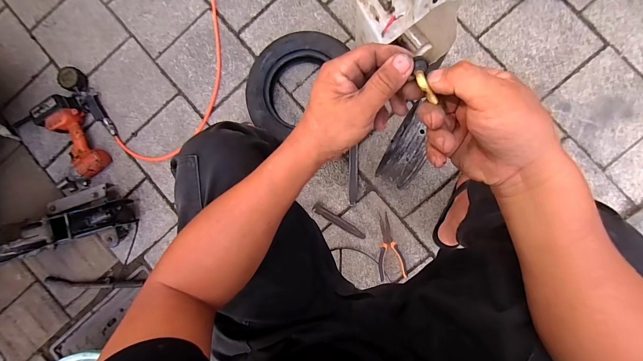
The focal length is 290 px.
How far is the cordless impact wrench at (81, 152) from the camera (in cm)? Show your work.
Edge pixels: (47, 97), (94, 176)
Real size across the view ≈ 27.8 cm
Size in the image = √((94 − 47)² + (176 − 97)²) = 92 px
Distance from the camera = focal length × real size ÷ size in the image = 290 × 27.8 ÷ 92 = 87.6 cm
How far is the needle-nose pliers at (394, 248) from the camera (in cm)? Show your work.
Edge pixels: (385, 211), (382, 282)
Real size across the view ≈ 20.7 cm
Size in the image = √((385 − 382)² + (282 − 211)²) = 71 px
Distance from the camera = focal length × real size ÷ size in the image = 290 × 20.7 ÷ 71 = 84.5 cm
